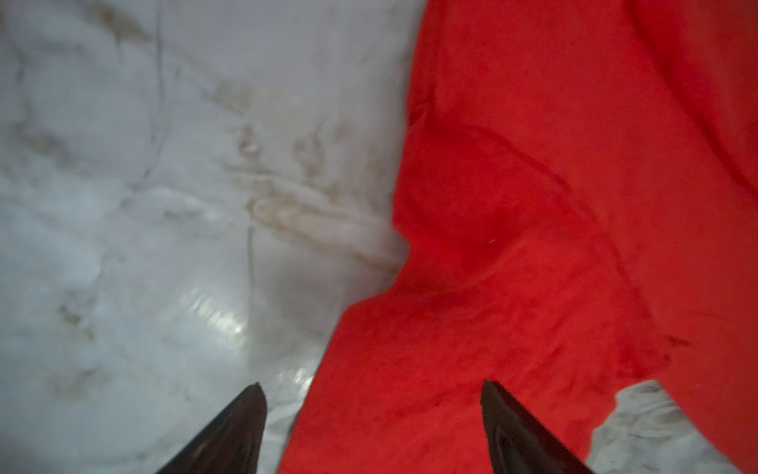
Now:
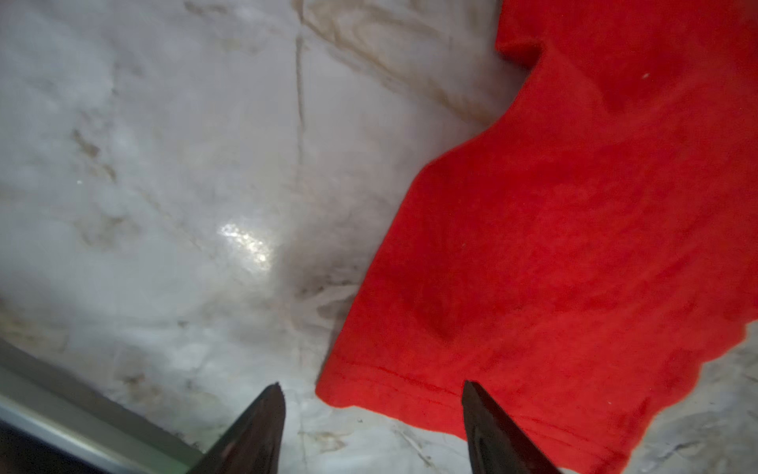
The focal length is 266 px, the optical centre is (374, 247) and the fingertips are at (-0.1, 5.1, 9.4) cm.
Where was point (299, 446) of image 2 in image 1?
out of view
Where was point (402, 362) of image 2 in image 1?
[344, 465]
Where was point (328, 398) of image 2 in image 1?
out of view
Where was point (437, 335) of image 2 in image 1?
[372, 437]
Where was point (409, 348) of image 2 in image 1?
[349, 452]
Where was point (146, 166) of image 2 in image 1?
[121, 326]
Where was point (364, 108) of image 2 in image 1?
[301, 269]
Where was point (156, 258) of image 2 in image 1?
[122, 400]
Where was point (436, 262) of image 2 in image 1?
[365, 376]
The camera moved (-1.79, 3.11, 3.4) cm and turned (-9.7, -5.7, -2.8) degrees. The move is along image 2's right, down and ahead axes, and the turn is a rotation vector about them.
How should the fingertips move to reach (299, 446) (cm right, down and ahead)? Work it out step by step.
Match in image 1: out of view, so can't triangulate
Depth by eye: about 12.6 cm
Right of the camera: about -3.6 cm
Down from the camera: about 8.8 cm
From the fingertips = (right, down, depth) - fingertips = (-3.6, 8.8, 12.6) - (-0.1, 5.1, 9.4) = (-3.5, 3.7, 3.2) cm
Between the fingers? no
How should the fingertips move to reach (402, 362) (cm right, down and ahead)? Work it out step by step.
Match in image 1: (344, 465)
Lens distortion: small
Without the rotation = (344, 465) rotated by (9.7, 5.7, 2.8) degrees = (364, 396)
Shift in x = 364 - 402 = -38 px
Pixels from centre = 364 - 374 = -10 px
Depth = (focal length * move right - pixels from centre * move ahead) / shift = (266 * (-1.79) - (-10) * 3.4) / (-38) = (-476.14 - (-34)) / (-38) = -442.14 / (-38) = 11.6 cm
Right of the camera: about 1.2 cm
Down from the camera: about 4.7 cm
From the fingertips = (right, down, depth) - fingertips = (1.2, 4.7, 11.6) - (-0.1, 5.1, 9.4) = (1.3, -0.4, 2.2) cm
Between the fingers? no
